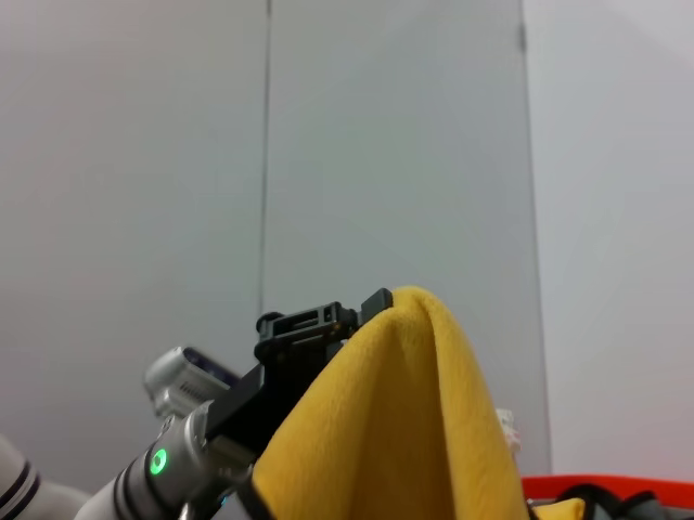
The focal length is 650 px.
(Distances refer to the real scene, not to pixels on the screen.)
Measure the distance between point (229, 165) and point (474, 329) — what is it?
1.213ft

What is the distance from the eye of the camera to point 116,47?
78.3 cm

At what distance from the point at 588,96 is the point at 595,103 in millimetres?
19

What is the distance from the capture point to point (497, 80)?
36.57 inches

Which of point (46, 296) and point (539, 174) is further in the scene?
point (539, 174)

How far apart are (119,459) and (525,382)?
1.618 feet

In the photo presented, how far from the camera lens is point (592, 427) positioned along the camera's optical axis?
0.774 m

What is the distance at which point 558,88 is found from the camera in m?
0.890

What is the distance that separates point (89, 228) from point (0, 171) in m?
0.109

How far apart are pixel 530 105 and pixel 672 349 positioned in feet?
1.368

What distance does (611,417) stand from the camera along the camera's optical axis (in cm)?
74.7

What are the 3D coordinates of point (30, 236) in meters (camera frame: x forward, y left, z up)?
(0.715, 0.348, 0.027)

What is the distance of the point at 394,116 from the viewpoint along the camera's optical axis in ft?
2.850

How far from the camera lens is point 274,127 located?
2.685 ft

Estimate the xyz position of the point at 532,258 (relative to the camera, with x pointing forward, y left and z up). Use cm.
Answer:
(88.8, -24.1, 0.4)

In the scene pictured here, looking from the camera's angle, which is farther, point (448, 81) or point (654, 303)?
point (448, 81)

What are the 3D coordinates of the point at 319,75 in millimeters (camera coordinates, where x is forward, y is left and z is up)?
(850, 45, 241)

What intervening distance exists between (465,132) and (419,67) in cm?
10.9

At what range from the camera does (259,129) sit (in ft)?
2.664

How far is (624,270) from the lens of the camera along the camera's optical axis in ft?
2.465
